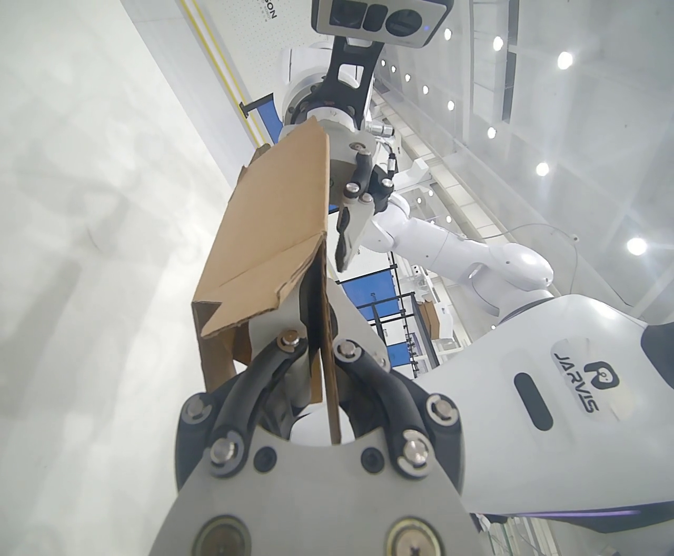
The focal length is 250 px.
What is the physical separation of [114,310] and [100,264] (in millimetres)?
47

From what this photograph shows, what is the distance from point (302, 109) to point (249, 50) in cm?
280.9

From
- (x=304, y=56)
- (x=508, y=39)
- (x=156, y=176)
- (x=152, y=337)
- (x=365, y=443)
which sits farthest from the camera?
(x=508, y=39)

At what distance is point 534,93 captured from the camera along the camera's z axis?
3.333 m

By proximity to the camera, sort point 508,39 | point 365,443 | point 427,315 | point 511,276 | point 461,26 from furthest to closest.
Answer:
1. point 461,26
2. point 508,39
3. point 427,315
4. point 511,276
5. point 365,443

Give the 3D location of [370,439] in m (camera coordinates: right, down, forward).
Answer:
(0.012, 0.039, 0.062)

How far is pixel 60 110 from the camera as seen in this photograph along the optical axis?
221 millimetres

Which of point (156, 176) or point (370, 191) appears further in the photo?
point (156, 176)

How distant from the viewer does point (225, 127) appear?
207.4cm

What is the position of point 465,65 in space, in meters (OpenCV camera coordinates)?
(2.581, -3.921, 4.251)

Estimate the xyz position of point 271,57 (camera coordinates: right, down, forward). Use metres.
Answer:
(-0.454, -2.043, 2.180)

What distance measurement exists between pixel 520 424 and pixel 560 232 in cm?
496.2

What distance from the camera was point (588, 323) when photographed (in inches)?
11.98

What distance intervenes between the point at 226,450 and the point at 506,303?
1.750 feet

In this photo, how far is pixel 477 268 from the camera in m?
0.486

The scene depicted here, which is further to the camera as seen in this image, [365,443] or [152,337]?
[152,337]

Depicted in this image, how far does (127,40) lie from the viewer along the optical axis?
0.326 m

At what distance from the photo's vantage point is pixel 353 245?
0.141m

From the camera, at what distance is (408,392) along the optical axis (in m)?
0.077

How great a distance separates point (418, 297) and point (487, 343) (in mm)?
1803

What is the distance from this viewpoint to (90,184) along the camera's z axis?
0.243 meters

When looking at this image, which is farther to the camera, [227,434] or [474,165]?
[474,165]

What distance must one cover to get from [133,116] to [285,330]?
404 mm
